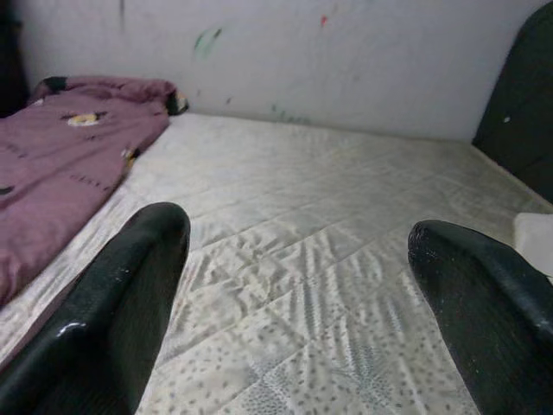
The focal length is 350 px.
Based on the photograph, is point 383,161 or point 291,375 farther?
point 383,161

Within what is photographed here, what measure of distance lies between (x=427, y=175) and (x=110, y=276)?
3.773 feet

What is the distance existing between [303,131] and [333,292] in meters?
0.825

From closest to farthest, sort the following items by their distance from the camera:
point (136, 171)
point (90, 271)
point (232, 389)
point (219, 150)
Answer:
point (90, 271) → point (232, 389) → point (136, 171) → point (219, 150)

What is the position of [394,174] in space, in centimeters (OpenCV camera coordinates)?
(35.5, -10.6, 107.2)

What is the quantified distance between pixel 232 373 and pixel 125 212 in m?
0.442

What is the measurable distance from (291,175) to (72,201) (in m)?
0.535

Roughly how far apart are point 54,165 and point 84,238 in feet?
0.917

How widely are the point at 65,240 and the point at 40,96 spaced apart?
879mm

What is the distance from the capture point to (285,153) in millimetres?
1112

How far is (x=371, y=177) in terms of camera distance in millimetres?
1033

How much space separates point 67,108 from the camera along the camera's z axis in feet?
3.708

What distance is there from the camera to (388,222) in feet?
2.719

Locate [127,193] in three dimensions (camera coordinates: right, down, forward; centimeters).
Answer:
(-34.8, -3.7, 81.0)

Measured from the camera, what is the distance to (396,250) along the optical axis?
2.416 ft

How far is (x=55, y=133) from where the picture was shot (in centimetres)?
97.8

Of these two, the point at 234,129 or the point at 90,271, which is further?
the point at 234,129

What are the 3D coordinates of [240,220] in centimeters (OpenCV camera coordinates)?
(-8.2, 2.4, 76.3)

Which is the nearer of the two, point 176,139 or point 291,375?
point 291,375

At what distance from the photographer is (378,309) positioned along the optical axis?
58.6cm

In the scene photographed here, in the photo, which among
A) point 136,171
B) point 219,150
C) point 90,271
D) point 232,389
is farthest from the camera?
point 219,150

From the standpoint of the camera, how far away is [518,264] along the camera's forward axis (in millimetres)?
67

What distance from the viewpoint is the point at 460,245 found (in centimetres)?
7.8
